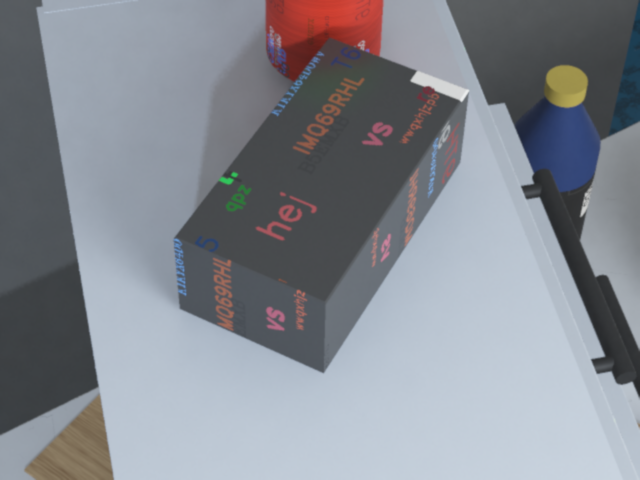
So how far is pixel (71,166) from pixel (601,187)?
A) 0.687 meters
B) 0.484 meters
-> A)
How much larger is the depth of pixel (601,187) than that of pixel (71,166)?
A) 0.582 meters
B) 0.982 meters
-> A)
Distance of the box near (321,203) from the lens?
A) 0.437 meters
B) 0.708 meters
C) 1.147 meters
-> B)
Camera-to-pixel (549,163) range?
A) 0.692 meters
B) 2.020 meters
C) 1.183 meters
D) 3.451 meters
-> C)
